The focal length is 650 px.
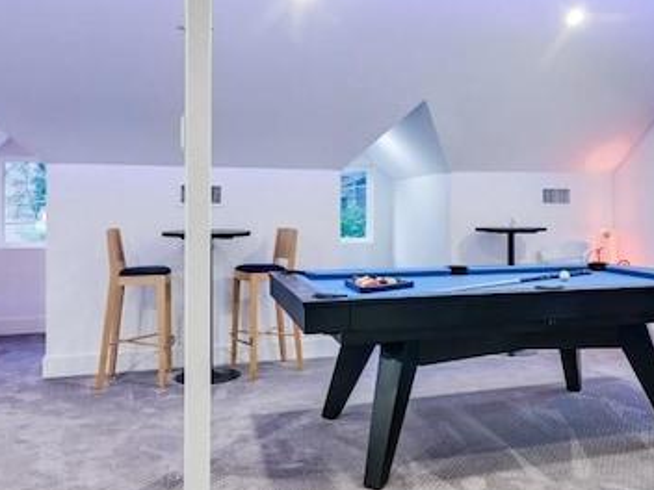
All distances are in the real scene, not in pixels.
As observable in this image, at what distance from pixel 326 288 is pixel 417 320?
74 cm

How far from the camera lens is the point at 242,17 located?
4.16 m

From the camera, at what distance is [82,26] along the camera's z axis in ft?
13.5

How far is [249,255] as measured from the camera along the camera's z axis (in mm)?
5370

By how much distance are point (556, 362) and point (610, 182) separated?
2.12 m

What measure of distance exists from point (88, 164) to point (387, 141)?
2.70 metres

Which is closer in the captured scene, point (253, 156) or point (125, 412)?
point (125, 412)

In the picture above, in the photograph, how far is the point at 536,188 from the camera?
5.85 m

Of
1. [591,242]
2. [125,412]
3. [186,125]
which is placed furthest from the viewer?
[591,242]

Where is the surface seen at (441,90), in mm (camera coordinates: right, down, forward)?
(888, -1201, 4941)

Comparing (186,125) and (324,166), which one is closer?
(186,125)

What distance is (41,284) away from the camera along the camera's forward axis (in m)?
6.73

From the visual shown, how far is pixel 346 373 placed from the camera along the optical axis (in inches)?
143

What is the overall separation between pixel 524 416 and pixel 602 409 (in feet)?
1.67

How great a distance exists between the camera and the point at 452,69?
4785mm

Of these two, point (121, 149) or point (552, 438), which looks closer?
point (552, 438)

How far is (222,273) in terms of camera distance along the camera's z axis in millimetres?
5348

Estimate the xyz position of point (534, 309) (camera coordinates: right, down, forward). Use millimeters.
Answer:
(922, 286, 2816)

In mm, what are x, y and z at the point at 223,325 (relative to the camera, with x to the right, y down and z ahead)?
(-782, 628, 5324)

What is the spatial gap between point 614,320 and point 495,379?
5.36 ft

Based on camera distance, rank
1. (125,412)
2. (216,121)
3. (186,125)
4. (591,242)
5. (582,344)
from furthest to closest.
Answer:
(591,242)
(216,121)
(125,412)
(582,344)
(186,125)

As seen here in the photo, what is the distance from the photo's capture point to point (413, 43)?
4.51 metres

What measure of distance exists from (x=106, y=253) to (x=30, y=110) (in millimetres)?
1114
